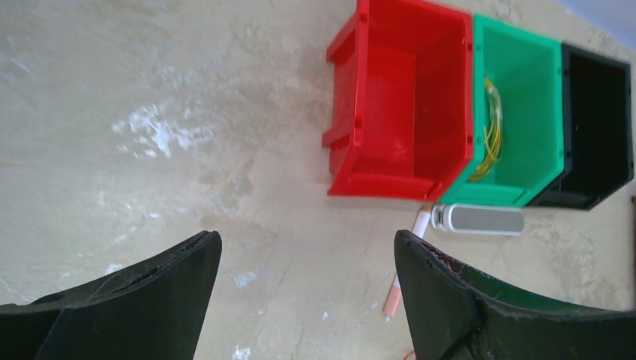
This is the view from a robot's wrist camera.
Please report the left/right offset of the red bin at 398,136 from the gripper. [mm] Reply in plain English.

92 mm right, more or less.

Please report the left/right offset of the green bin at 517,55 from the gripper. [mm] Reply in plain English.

225 mm right, more or less.

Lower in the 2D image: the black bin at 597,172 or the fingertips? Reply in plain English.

In the 2D image, the fingertips appear lower than the black bin at 597,172.

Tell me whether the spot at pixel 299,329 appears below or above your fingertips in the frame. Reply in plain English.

In the frame, the spot at pixel 299,329 is below the fingertips.

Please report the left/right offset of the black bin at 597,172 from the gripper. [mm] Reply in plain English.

354 mm right, more or less.

